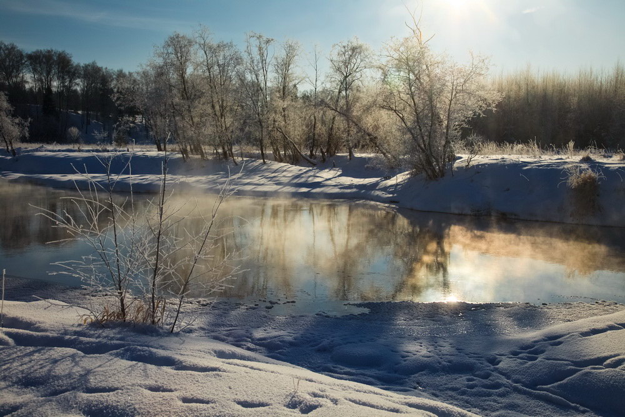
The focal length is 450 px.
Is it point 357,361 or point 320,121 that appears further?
point 320,121

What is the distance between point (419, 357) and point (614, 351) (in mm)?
1672

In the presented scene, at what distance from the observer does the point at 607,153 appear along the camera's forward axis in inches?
686

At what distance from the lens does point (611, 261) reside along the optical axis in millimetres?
9086

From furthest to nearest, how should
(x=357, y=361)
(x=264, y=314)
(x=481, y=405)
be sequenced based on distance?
1. (x=264, y=314)
2. (x=357, y=361)
3. (x=481, y=405)

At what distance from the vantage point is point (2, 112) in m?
33.4

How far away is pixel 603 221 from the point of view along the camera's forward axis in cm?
1320

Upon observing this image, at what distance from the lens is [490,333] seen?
5.20 metres

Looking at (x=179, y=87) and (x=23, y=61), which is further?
(x=23, y=61)

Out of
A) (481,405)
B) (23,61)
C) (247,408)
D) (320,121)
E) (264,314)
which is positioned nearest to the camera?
(247,408)

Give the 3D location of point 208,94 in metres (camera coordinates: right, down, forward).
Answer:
(-6.45, -7.09, 28.17)

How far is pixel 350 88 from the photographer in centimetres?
2789

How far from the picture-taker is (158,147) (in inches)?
1426

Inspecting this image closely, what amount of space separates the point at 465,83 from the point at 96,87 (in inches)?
2133

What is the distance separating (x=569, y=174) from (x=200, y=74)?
22.1 meters

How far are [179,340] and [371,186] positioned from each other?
16963 mm

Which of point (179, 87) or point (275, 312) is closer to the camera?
point (275, 312)

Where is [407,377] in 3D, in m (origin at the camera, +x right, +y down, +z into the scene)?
(0.85, 1.52, 4.08)

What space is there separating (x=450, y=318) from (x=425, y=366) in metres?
1.61

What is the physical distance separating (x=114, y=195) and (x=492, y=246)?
1649 centimetres

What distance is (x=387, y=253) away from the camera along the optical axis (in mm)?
9734

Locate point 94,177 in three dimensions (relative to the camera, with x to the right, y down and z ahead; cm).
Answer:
(-1186, -170, 2473)

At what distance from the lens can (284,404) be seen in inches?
112
